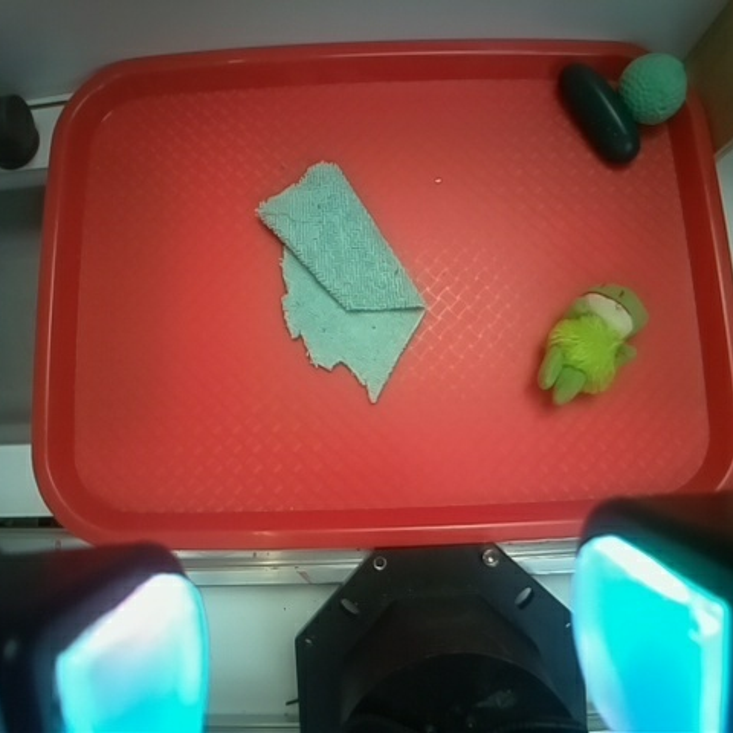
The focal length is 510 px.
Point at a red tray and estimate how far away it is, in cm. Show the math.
Location: (387, 458)
Endpoints: (39, 305), (732, 283)
Size in pixels = √((732 - 39)² + (305 - 283)²) = 693 px
Real size ≈ 42.1 cm
Depth = focal length × real size / size in pixels = 510 × 42.1 / 693 = 31.0 cm
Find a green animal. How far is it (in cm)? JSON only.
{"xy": [590, 342], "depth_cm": 28.0}
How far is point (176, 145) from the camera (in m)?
0.32
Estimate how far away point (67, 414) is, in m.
0.30
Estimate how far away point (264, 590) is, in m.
0.29
